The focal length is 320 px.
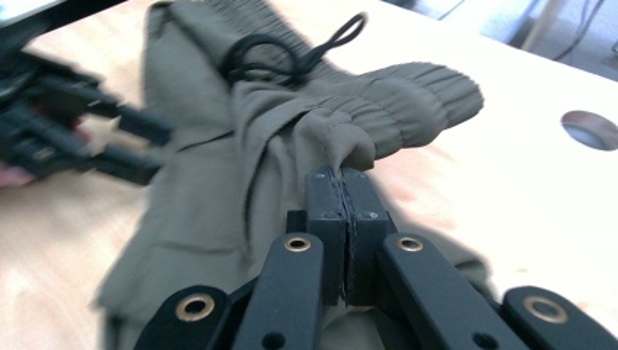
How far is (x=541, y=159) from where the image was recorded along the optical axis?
25.3cm

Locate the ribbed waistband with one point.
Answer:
(416, 91)

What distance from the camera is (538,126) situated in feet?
0.900

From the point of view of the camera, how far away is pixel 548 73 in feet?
1.032

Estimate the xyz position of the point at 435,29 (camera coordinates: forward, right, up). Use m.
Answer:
(0.371, 0.149, 0.171)

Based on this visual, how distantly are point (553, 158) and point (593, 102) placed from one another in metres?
0.090

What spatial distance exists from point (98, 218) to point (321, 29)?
1.007 ft

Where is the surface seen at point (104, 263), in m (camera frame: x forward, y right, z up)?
(0.216, -0.140, -0.061)

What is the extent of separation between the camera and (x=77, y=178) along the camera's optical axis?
262mm

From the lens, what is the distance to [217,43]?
0.294m

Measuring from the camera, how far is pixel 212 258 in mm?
201

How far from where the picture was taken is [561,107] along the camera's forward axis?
0.286m

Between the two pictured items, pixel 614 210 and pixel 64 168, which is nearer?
pixel 64 168

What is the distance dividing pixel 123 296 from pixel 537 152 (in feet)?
1.049

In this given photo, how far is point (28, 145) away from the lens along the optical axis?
0.186 meters

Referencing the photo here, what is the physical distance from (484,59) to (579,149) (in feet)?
0.433

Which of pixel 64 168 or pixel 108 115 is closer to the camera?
pixel 64 168

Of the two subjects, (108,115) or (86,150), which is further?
(108,115)
